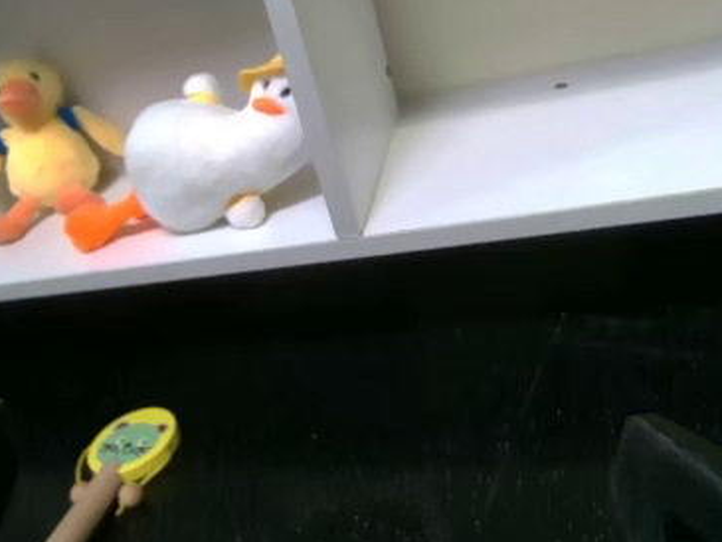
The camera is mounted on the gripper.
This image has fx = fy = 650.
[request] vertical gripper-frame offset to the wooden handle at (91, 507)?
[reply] 199 mm down
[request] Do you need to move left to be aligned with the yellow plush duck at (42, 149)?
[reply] yes
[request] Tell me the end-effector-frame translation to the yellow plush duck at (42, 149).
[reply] 206 mm to the left, then 102 mm down, then 350 mm forward
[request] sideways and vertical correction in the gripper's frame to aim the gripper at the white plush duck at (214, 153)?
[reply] 63 mm to the left, then 62 mm down
